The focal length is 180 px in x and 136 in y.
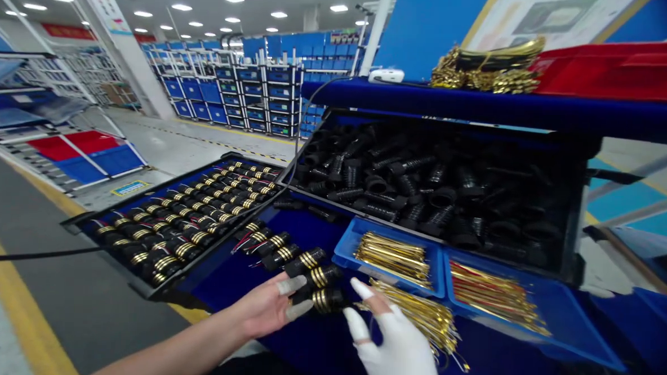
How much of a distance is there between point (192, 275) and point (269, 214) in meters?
0.26

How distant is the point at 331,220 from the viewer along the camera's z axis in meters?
0.51

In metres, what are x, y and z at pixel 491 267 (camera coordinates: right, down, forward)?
(0.319, 0.222, 0.442)

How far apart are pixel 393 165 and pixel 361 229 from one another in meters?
0.23

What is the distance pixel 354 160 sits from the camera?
46.6cm

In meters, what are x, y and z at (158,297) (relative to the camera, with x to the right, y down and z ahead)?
(-0.345, 0.294, 0.277)

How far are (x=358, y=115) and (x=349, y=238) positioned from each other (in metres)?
0.49

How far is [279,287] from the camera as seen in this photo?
27.8cm

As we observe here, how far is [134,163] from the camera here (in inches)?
76.49

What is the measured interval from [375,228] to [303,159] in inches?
12.55

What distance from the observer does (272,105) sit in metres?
2.82

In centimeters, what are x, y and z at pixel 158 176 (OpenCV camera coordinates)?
(-264.2, -21.9, 216.4)

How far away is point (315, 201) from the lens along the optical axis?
1.586 ft

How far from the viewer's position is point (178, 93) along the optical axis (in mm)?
3543

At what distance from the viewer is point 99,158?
1.61 m

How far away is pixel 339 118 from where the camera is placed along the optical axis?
59.2 centimetres

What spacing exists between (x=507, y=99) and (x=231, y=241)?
0.68 metres
